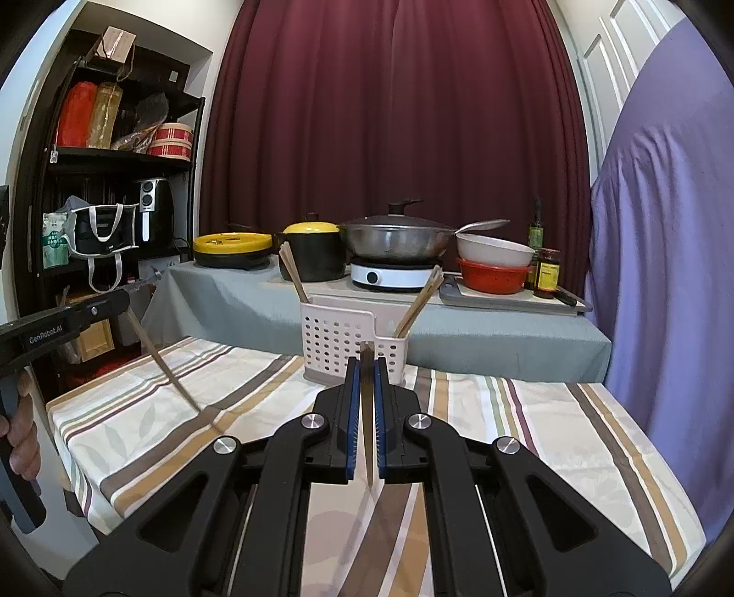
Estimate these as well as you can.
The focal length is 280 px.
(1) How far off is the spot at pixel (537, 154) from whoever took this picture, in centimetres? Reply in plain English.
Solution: The range from the camera to the spot at pixel (537, 154) is 84.3 cm.
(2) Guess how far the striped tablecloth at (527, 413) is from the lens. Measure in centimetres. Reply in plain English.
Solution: In this image, the depth of the striped tablecloth at (527, 413) is roughly 37.7 cm.
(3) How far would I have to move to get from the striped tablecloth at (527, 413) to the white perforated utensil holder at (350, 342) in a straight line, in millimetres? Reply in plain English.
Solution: In the real scene, the striped tablecloth at (527, 413) and the white perforated utensil holder at (350, 342) are separated by 317 mm, point to point.
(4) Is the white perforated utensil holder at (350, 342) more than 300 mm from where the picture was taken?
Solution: yes
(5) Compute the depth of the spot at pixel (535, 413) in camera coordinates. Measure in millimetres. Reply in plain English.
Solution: The spot at pixel (535, 413) is at a depth of 373 mm.
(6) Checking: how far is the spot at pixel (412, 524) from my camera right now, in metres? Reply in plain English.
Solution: The spot at pixel (412, 524) is at a depth of 0.207 m.
